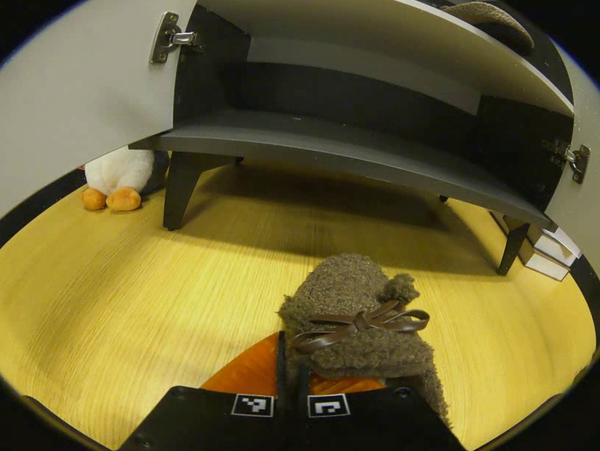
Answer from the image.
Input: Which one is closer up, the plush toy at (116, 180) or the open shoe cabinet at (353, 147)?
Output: The open shoe cabinet.
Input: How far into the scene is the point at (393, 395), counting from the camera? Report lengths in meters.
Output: 0.059 meters.
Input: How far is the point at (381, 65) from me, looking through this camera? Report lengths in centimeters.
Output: 31.6 centimeters.
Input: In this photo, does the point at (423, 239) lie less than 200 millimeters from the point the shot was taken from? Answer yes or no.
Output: No.
